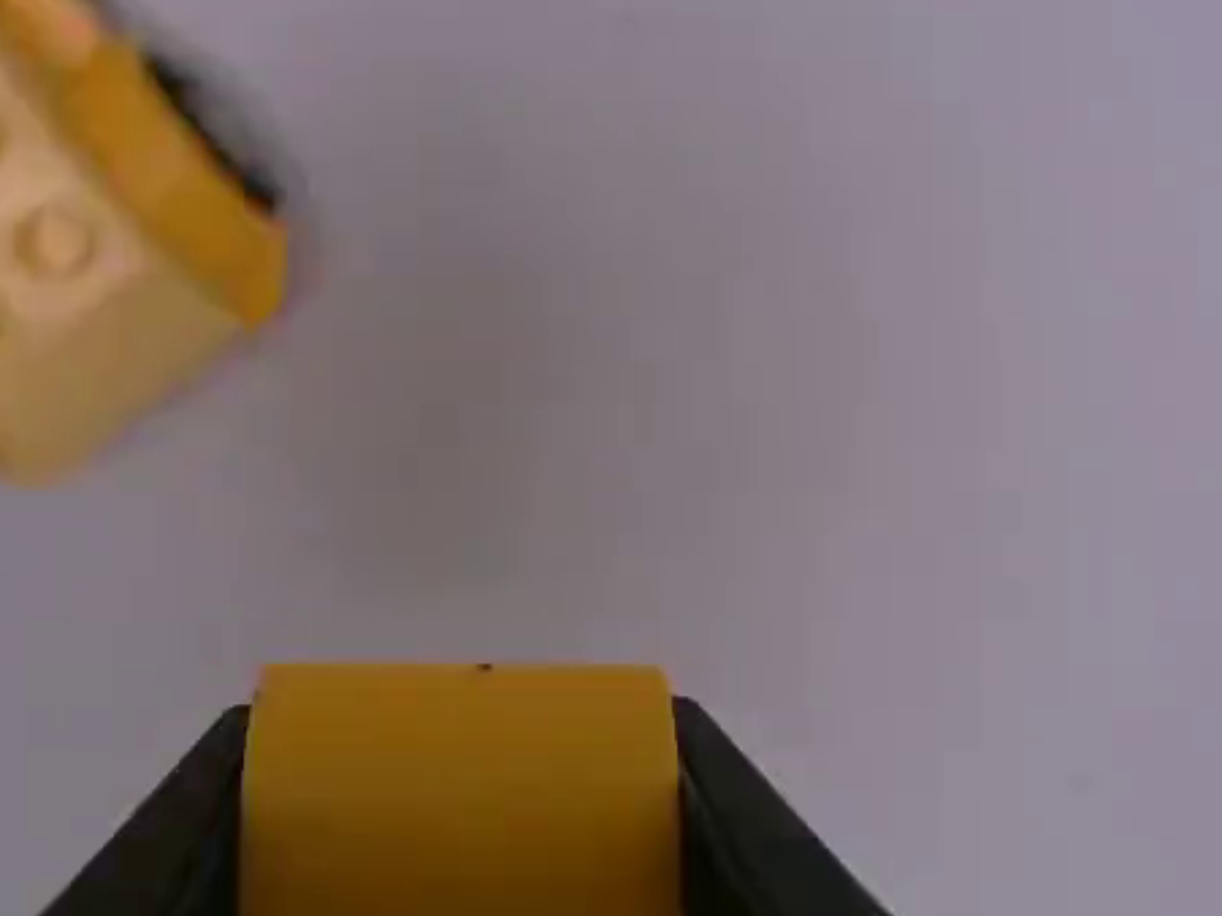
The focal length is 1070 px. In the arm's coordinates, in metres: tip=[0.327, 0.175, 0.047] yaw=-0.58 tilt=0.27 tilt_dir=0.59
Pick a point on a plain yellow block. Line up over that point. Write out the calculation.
Plain yellow block: at (461, 852)
Spot straight below the gripper: (471, 762)
Gap right in the picture ≈ -0.002 m
Gap up in the picture ≈ 0.003 m
Picture right, in the arm's axes = (cos(yaw), sin(yaw)) = (cos(-0.58), sin(-0.58)) = (0.836, -0.548)
Picture up, in the arm's axes = (-sin(yaw), cos(yaw)) = (0.548, 0.836)
Move = gap right × picture right + gap up × picture up = -0.002 × (0.836, -0.548) + 0.003 × (0.548, 0.836) = (0.000, 0.004) m
Target = tip + move = (0.327, 0.175) + (0.000, 0.004) = (0.327, 0.179) m
Length of the move = √(0.000² + 0.004²) = 0.004 m
Lined up before moving (within 0.02 m)? 0.004 < 0.02, so yes
